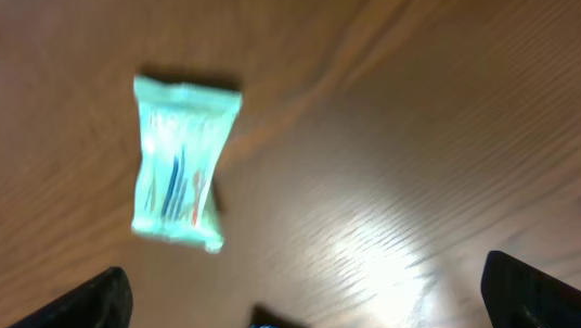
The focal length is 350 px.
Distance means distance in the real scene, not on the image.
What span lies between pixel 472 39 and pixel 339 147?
12.7 centimetres

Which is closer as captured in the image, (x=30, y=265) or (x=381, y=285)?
(x=381, y=285)

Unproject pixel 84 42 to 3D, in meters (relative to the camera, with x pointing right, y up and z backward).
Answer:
(-0.169, 0.099, -0.289)

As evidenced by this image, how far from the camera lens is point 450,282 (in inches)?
12.05

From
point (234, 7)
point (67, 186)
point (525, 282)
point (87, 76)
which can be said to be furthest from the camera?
point (67, 186)

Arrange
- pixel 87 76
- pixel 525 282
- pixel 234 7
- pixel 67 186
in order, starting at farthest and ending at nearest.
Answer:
pixel 67 186
pixel 87 76
pixel 234 7
pixel 525 282

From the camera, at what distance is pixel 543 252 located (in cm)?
29.1

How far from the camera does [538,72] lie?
0.26 metres

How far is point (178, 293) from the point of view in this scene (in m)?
0.34

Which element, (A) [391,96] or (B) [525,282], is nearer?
(B) [525,282]

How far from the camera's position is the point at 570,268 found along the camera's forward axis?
29.2 cm

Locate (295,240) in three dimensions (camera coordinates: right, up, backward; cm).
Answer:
(0.5, -6.7, -31.2)

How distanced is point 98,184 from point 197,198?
0.306 ft

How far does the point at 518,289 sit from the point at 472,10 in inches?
9.44

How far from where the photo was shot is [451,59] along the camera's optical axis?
26.3 centimetres

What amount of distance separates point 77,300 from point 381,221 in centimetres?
25.6

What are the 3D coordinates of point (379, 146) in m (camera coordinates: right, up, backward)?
(0.073, 0.014, -0.284)

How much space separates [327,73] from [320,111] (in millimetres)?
30

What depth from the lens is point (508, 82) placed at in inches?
10.32

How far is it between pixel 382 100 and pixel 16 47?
0.31 m

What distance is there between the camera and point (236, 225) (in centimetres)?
31.4

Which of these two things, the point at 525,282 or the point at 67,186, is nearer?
the point at 525,282

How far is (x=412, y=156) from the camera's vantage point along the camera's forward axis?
0.929 ft
